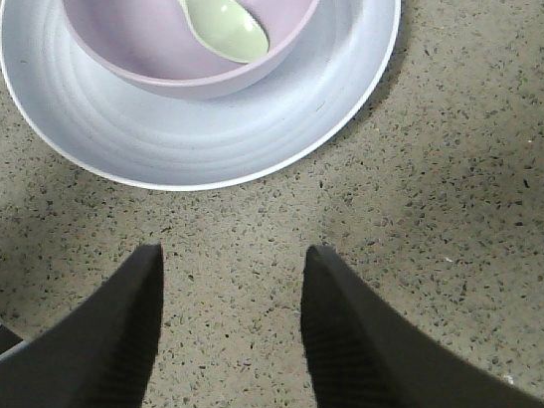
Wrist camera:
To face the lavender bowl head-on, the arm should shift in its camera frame up.
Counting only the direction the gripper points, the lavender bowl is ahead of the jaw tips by 182 millimeters.
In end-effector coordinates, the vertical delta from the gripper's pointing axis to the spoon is 41 millimeters up.
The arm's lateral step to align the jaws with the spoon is 6 millimeters to the left.
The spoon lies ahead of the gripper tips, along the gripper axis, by 185 millimeters.
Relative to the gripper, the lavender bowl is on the left.
